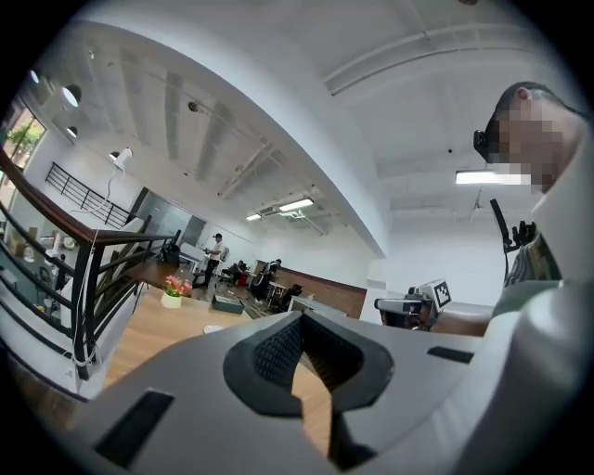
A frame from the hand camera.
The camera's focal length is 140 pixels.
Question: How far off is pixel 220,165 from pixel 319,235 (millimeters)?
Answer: 3923 mm

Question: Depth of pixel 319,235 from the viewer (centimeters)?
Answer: 455.1 cm

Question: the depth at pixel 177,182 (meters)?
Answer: 4.608 m

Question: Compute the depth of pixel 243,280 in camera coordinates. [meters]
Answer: 5.802 m

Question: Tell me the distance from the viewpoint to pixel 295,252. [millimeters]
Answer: 4992 mm

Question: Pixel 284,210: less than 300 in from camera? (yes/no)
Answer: yes

